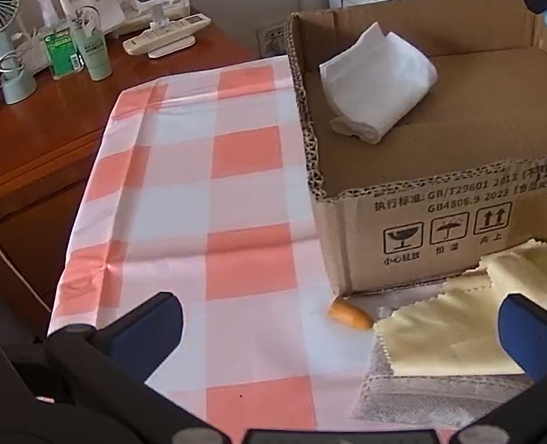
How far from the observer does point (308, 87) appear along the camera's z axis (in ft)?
1.340

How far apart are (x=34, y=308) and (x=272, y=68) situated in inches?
18.90

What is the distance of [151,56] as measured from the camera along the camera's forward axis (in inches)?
26.74

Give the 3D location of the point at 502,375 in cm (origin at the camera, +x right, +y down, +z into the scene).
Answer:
(10.5, 7.4, 20.2)

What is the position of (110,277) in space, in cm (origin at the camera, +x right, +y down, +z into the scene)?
(-10.8, 3.7, 30.7)

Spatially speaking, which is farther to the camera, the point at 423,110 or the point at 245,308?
the point at 423,110

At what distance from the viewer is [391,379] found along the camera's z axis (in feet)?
0.731

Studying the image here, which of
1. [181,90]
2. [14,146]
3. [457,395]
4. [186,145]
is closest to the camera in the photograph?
[457,395]

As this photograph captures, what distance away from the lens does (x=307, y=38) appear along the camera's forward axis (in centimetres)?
41.0

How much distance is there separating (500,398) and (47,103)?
67.1cm

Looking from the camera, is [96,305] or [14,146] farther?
[14,146]

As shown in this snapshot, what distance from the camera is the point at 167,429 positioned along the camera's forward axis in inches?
2.64

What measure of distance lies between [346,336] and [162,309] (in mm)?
147

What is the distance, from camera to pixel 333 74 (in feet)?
1.070

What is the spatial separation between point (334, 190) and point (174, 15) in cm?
59.3

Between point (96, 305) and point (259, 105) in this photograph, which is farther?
point (259, 105)

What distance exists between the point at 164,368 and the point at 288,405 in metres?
0.073

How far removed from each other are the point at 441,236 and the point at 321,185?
6.9cm

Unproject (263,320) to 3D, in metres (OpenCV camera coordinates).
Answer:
(-0.006, 0.056, 0.272)

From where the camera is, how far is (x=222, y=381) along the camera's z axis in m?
0.249

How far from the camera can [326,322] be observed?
264 millimetres

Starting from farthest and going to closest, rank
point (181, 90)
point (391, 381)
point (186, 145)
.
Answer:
point (181, 90) → point (186, 145) → point (391, 381)

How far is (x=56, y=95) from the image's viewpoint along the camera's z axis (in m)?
0.654
